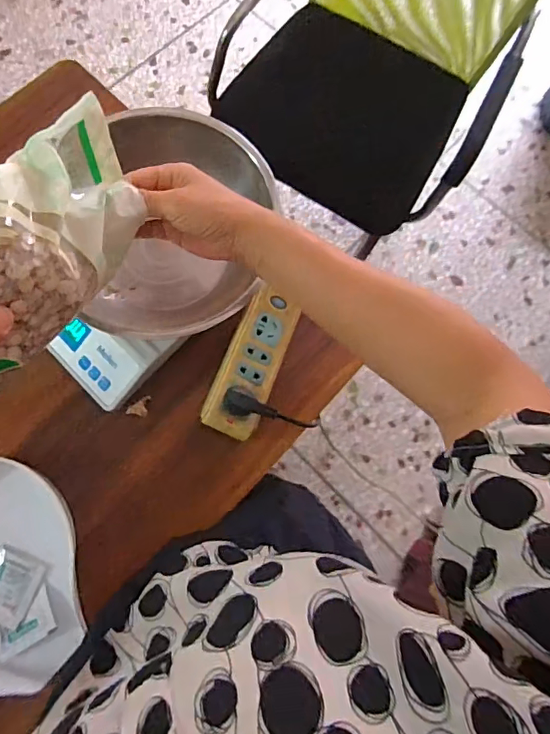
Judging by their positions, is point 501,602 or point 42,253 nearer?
point 501,602

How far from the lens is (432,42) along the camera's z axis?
41.85 inches

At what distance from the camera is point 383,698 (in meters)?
0.24

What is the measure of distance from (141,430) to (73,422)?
3.08 inches

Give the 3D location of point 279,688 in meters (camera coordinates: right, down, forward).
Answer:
(-0.001, 0.134, 0.247)

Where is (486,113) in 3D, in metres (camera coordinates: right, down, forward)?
(0.397, -0.485, 0.898)

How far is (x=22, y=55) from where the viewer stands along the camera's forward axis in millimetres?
1334

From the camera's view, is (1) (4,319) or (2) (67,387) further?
(2) (67,387)

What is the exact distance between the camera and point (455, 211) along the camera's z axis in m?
1.50

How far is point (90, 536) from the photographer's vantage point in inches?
21.49

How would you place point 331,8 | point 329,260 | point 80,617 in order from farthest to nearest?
point 331,8 > point 80,617 > point 329,260

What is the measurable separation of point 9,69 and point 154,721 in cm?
173.7

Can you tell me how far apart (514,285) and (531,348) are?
0.18 meters

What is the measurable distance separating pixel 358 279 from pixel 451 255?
1.24m

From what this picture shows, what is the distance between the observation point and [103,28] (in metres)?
1.37

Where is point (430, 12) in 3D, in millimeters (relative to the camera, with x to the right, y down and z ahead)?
(349, -797, 1007)

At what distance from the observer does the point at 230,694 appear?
0.827 feet

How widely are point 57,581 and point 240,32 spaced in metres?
1.64

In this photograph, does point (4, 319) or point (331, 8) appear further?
point (331, 8)

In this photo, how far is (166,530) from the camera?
551mm

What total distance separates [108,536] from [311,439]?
83.6cm

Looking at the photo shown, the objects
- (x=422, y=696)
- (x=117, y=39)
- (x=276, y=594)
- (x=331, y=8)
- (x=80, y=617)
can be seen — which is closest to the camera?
(x=422, y=696)

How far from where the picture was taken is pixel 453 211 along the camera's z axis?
1505mm
